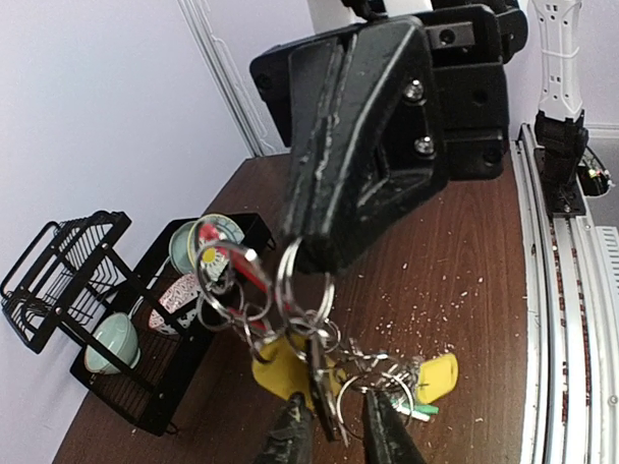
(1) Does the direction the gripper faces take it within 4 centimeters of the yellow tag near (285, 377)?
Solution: yep
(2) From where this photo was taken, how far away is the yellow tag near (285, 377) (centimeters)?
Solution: 10.0 centimeters
